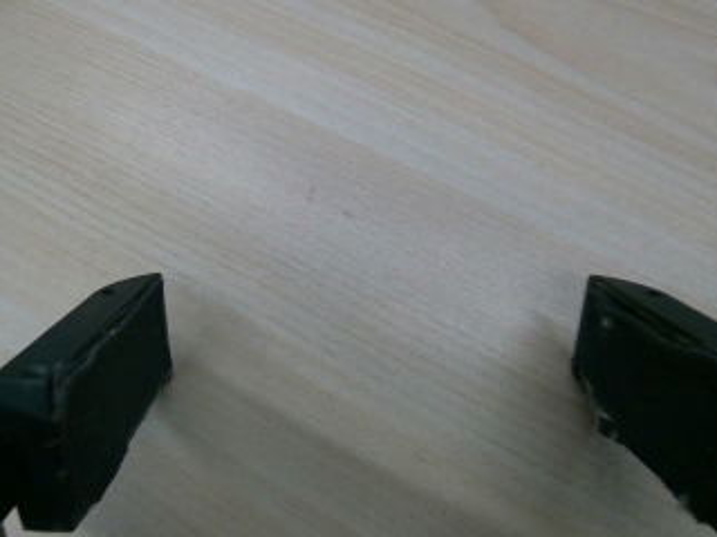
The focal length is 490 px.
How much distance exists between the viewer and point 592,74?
0.13 metres

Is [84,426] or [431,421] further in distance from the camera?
[431,421]

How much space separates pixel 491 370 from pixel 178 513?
7.0 cm

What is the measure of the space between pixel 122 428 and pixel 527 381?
7.9 cm

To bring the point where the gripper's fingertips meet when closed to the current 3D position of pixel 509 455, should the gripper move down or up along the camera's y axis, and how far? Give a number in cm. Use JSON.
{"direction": "down", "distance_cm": 3.1}

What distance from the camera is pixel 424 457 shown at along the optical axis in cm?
9.9

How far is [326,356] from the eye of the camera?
105 millimetres

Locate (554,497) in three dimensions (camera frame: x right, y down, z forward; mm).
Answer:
(38, 45, 98)

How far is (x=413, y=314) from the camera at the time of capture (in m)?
0.11

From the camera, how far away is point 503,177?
0.12 meters

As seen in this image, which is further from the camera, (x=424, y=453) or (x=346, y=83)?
(x=346, y=83)

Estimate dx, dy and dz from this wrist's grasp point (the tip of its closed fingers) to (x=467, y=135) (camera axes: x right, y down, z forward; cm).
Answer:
(2.6, -4.0, 1.3)

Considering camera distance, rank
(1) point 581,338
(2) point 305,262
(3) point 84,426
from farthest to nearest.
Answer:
(2) point 305,262 > (1) point 581,338 > (3) point 84,426

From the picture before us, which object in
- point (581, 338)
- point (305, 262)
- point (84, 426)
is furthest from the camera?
point (305, 262)

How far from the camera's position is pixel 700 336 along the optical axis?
6.9cm

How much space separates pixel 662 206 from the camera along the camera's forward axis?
0.396ft

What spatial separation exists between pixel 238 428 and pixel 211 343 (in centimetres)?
1.9

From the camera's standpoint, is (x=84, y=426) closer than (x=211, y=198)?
Yes

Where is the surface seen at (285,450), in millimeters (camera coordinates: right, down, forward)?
(-15, 37, 98)

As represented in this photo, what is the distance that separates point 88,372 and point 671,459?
0.261ft

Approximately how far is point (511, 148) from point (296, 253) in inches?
2.38

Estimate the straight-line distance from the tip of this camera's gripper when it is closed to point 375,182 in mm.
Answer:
28

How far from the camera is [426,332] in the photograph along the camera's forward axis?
0.354ft

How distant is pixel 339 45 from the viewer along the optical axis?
133 mm

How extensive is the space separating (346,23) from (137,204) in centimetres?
7.6

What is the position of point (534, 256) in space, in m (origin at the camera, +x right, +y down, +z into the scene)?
(0.040, -0.003, 0.115)

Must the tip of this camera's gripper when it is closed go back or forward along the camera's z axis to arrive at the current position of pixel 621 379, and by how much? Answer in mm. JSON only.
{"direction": "back", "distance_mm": 34}
